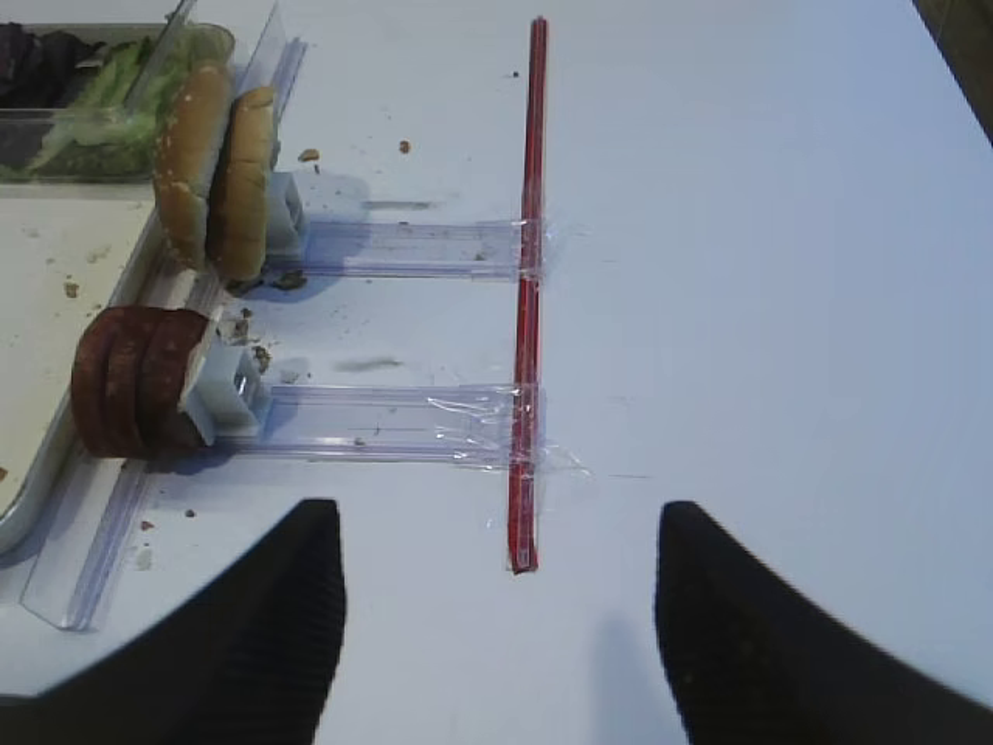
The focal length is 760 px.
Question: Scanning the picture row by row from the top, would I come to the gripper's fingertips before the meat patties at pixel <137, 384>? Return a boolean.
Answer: false

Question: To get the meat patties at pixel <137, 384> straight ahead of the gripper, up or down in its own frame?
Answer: down

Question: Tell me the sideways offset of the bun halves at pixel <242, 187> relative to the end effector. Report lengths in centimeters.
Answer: 10.9 left

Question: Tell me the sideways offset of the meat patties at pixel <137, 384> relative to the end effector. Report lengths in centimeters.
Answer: 13.6 left

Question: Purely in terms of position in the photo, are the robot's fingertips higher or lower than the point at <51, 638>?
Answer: higher

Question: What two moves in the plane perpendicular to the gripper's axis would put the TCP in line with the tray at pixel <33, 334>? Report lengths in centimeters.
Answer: 22.6 left, 5.6 down

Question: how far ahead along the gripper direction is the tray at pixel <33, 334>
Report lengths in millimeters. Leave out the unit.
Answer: 252

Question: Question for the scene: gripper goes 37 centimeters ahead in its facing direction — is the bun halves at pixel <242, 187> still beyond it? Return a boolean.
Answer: false

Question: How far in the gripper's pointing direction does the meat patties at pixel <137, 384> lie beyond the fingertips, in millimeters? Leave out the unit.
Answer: 165

